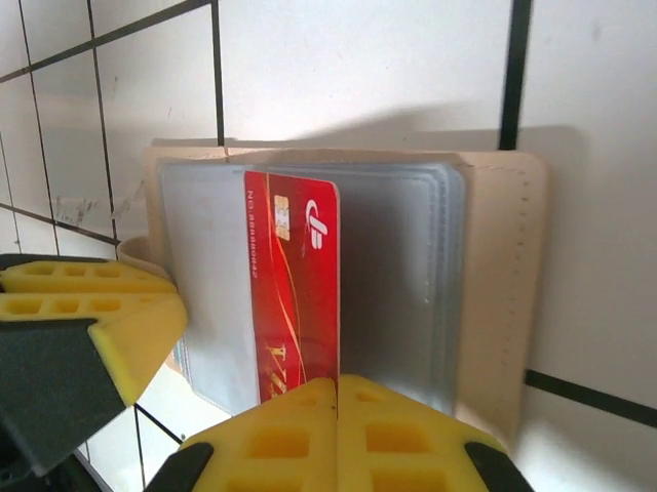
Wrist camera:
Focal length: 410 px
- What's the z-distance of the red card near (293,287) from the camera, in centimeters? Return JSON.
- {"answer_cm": 10.1}
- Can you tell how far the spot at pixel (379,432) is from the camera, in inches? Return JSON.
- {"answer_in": 2.8}
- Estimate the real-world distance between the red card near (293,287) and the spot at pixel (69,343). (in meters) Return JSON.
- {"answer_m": 0.078}
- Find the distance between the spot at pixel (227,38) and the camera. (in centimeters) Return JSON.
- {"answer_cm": 13.4}
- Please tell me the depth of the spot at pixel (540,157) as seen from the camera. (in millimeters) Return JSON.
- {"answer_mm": 79}
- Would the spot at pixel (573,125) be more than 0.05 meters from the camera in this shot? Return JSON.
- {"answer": true}
